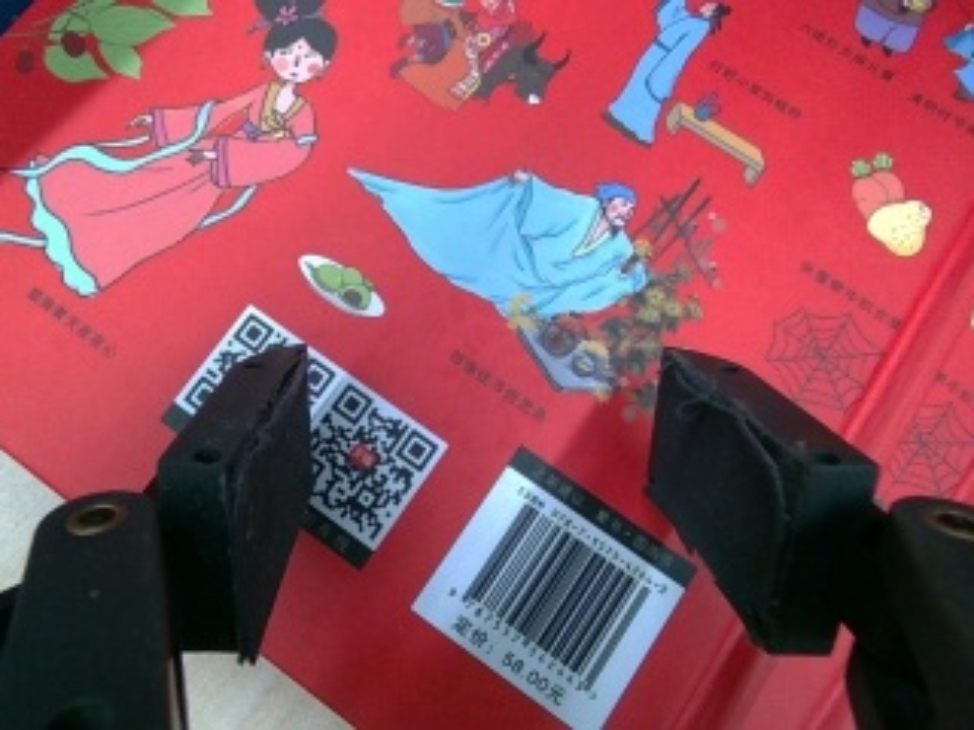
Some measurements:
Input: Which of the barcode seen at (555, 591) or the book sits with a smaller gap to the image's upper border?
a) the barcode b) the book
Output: b) the book
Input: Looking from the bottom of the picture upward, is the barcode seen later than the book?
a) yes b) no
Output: b) no
